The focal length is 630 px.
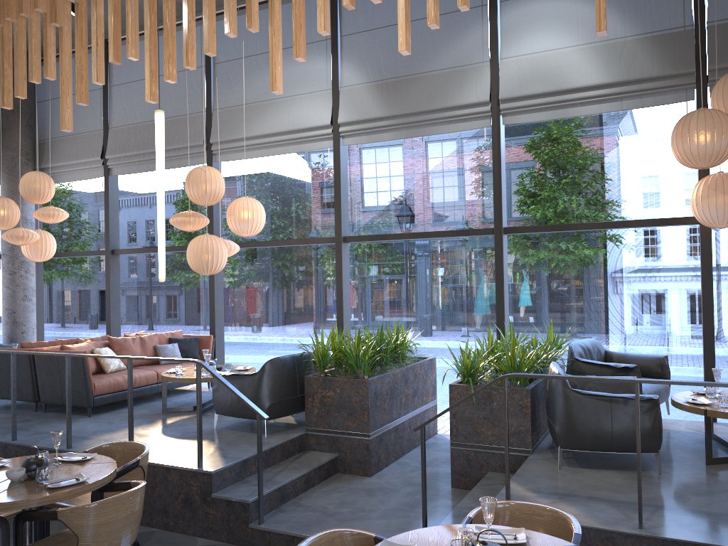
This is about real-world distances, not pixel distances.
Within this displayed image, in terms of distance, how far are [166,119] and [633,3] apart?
6.42m

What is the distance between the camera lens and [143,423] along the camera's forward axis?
666 cm

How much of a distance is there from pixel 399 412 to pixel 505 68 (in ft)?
13.1

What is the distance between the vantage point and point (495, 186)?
7.16m

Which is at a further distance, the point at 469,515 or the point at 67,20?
the point at 67,20

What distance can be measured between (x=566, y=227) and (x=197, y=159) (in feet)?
17.3

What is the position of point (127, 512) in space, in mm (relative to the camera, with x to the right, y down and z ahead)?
(-1417, 1438, 3779)

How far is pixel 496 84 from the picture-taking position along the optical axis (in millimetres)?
7165

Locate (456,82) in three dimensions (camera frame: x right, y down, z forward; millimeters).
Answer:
(1085, -2224, 7373)

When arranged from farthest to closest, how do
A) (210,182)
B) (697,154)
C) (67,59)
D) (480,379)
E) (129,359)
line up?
(210,182) > (67,59) > (480,379) > (129,359) > (697,154)

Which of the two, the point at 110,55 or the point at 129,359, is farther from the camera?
the point at 110,55

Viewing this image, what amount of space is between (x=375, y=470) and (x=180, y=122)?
19.5 feet

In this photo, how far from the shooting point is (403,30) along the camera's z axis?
467 cm

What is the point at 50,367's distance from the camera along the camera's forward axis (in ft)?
23.6

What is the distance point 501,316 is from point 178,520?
397 cm

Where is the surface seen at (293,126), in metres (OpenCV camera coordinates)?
(-0.93, -1.93, 8.31)

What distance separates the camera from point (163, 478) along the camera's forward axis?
5.13 m

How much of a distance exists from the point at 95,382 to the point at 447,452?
13.1 ft

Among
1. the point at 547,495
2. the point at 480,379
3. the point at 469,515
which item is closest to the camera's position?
the point at 469,515

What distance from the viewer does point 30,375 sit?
7354mm

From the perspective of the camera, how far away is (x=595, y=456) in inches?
201

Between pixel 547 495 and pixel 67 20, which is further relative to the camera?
pixel 67 20

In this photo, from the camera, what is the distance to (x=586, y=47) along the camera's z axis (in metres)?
6.74
